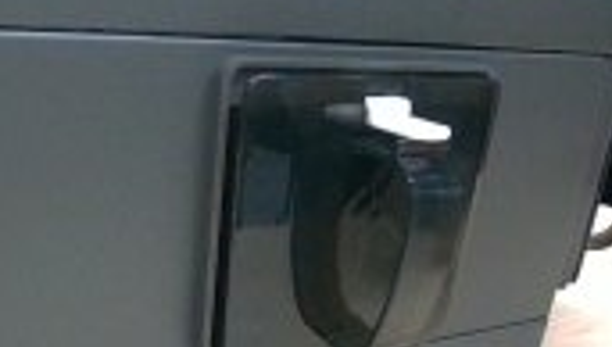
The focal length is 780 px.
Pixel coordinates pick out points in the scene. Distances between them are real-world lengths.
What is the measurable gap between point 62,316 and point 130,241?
2.4 cm

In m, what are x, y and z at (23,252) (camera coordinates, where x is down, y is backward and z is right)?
(0.017, -0.164, -0.062)

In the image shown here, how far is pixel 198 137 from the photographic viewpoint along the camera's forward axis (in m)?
0.182

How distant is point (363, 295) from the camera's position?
0.673ft

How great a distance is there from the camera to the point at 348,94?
0.200 m

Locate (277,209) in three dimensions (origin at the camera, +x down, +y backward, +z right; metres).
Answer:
(0.009, -0.197, -0.008)

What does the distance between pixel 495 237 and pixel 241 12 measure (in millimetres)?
124

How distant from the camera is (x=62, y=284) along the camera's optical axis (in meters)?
0.172

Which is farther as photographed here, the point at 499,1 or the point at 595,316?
the point at 595,316

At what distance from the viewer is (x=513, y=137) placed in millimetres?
248

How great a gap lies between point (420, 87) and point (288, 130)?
0.041 m

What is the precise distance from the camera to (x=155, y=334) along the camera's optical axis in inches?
7.50

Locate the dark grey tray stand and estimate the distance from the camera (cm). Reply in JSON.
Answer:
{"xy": [66, 198], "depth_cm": 16.7}

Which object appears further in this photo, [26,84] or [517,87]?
[517,87]

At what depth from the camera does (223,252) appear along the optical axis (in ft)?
0.631

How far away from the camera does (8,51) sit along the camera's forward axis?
151mm

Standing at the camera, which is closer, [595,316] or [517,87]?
[517,87]

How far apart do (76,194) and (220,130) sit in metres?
0.037
